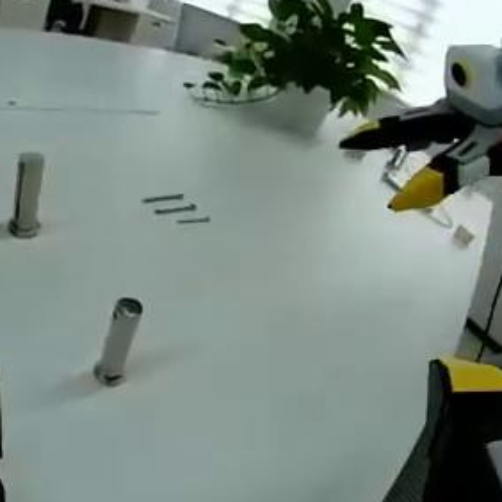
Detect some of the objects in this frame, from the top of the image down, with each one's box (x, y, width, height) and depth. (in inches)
- metal cylinder: [9, 151, 36, 88], 10.5 in
- metal cylinder: [94, 297, 48, 89], 6.7 in

